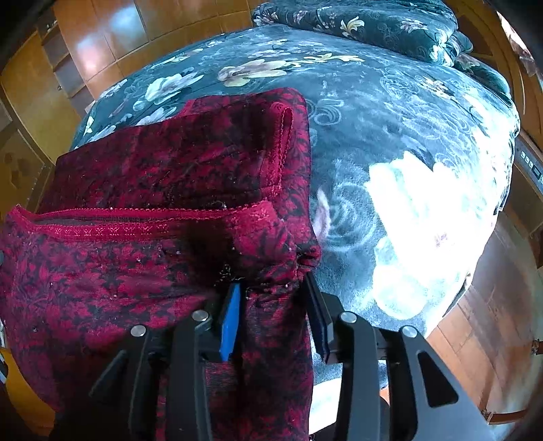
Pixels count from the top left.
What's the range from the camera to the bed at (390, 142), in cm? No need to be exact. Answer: 19
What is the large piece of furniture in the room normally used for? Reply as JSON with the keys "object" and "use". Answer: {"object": "bed", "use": "sleeping or resting"}
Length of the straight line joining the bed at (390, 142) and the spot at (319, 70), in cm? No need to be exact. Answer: 24
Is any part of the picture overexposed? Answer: Yes, a patch on the right side of the bedsheet is washed out by bright light.
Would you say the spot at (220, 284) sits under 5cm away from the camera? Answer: No.
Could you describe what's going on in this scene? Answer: Two dark grippers are at a dark red mottled garment, which is bunched up in front of them. Behind it is a bed covered with a blue floral sheet, with a matching pillow at the far end. Brown wooden furniture and a tiled floor can be seen around the bed.
